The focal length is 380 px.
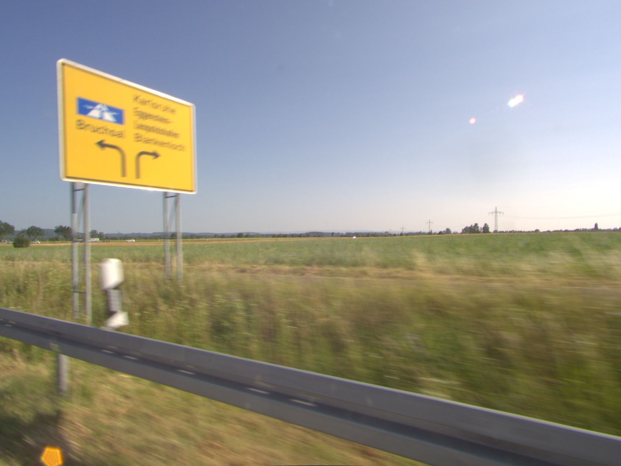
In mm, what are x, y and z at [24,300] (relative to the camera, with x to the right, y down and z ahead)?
(-6094, 1388, 8162)

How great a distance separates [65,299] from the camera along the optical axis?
27.0 ft

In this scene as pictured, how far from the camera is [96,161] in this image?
6186 mm

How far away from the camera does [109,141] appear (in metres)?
6.37

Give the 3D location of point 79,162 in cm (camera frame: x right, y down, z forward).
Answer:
(-358, -105, 597)

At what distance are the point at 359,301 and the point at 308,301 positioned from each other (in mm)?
750

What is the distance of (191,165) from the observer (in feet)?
25.5

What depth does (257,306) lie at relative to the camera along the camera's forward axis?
5.87 metres

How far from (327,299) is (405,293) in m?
1.14

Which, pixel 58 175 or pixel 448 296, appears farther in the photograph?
pixel 58 175

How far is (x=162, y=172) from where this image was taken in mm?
7192

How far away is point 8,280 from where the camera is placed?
10273 mm

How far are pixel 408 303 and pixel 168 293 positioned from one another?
14.1ft

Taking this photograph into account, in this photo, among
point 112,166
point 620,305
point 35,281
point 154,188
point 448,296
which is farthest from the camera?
point 35,281

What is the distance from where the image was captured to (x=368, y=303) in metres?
5.43

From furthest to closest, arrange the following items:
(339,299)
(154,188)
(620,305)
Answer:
(154,188) > (339,299) > (620,305)

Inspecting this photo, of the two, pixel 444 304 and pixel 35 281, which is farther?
pixel 35 281

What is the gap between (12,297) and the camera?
8.88 m

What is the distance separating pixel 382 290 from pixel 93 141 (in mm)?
5055

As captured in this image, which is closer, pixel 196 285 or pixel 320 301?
pixel 320 301

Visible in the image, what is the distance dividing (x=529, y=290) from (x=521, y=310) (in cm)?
32

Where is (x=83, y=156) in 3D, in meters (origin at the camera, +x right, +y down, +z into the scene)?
(-3.55, -1.14, 6.02)

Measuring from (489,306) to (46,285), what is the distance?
387 inches
